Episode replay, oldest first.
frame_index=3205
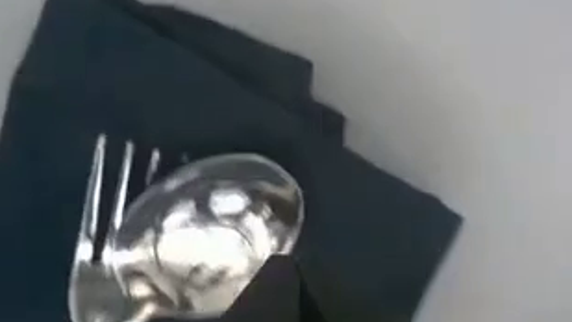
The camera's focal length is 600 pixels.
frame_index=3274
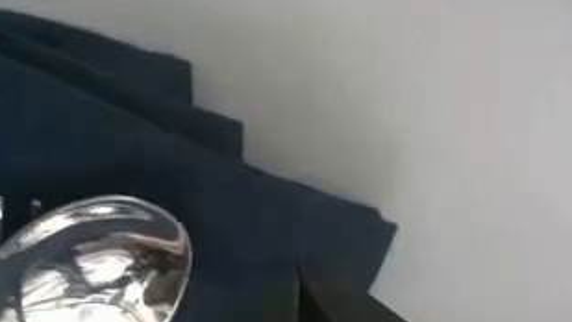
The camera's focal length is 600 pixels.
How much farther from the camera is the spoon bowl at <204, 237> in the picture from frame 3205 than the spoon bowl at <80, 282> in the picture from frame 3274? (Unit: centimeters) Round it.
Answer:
3
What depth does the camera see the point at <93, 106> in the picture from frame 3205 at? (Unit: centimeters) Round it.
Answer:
15
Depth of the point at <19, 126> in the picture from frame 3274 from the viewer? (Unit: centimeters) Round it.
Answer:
11
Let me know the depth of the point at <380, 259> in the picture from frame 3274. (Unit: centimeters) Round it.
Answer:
14
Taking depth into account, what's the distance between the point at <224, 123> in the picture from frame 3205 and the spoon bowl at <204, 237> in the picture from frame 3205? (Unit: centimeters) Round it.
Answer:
3
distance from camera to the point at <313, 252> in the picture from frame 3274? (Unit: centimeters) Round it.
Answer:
13
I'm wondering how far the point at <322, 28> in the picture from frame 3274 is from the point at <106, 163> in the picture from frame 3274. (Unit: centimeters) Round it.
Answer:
5
